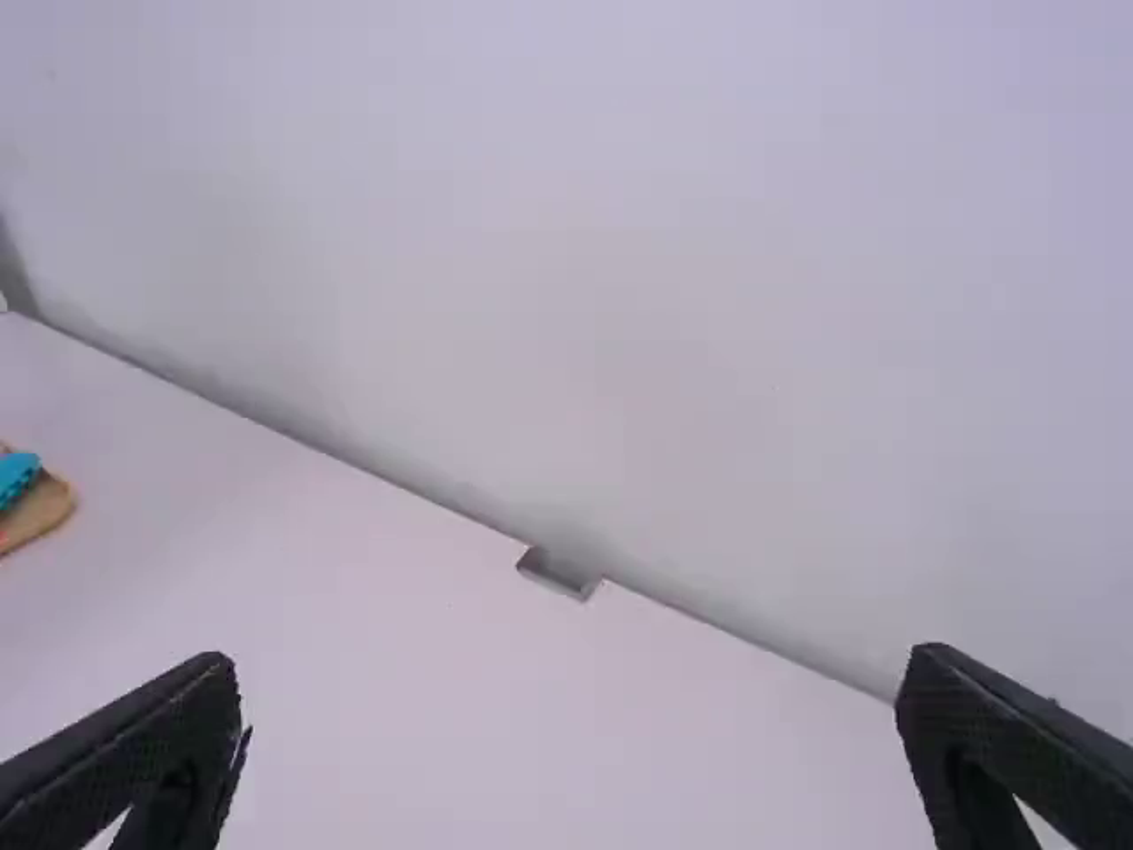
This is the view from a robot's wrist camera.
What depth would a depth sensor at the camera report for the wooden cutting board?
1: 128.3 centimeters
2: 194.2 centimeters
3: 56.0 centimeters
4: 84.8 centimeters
3
